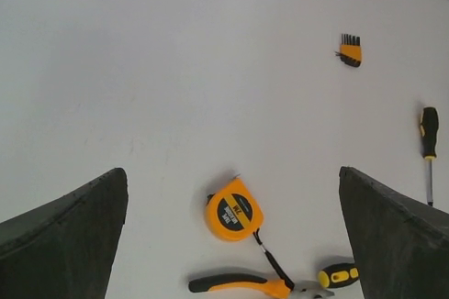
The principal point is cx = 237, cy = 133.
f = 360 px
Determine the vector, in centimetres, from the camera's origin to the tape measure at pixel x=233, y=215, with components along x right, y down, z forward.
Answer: (-0.4, 8.9, 38.9)
